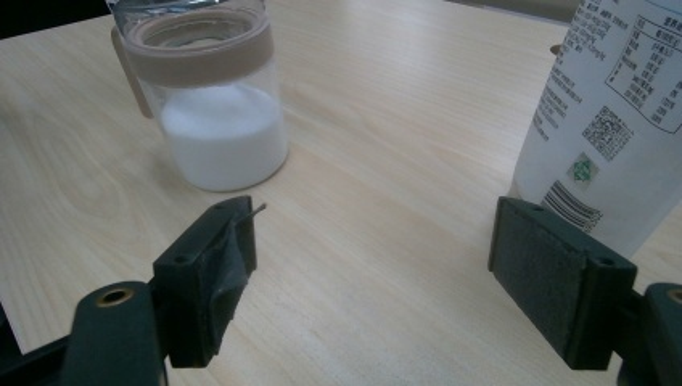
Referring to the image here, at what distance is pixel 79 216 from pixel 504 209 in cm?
24.0

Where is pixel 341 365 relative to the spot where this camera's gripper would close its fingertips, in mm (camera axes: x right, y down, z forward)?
(-8, 67, 36)

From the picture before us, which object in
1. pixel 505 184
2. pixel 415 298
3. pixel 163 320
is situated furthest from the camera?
pixel 505 184

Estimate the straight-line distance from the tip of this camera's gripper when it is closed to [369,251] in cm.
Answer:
8.4

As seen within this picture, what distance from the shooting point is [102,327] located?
0.055m

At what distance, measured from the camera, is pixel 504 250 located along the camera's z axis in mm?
95

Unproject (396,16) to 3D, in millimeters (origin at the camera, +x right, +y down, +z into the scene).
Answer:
(75, -237, 468)

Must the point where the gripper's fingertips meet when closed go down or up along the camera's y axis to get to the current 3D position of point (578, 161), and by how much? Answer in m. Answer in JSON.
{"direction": "up", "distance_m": 0.020}

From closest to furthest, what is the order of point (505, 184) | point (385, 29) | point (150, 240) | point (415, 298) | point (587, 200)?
point (587, 200)
point (415, 298)
point (150, 240)
point (505, 184)
point (385, 29)

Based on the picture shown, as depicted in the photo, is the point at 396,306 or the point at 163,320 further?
the point at 396,306

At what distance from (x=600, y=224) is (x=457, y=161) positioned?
0.108 metres

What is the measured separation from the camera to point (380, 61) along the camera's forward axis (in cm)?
36.8

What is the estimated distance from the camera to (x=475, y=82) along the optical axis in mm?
331

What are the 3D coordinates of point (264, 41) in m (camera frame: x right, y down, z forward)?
(-0.040, -0.081, 0.185)

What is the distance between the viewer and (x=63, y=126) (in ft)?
0.956

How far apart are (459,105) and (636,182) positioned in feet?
0.611

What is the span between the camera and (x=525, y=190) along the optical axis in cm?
18.9

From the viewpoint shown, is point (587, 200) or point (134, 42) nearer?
point (587, 200)

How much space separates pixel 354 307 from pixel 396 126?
16.1 centimetres

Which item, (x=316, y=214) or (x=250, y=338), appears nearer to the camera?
(x=250, y=338)

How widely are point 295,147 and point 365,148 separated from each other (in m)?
0.053

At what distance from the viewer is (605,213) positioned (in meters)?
0.144

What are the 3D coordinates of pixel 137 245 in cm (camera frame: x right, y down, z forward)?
(-11.6, 3.0, 19.8)

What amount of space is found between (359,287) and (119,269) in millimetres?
129

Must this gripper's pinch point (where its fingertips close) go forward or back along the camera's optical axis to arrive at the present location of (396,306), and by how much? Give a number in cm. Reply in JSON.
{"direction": "forward", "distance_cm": 5.5}

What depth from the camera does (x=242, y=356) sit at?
0.152 m

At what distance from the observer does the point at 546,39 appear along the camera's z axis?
40.3 centimetres
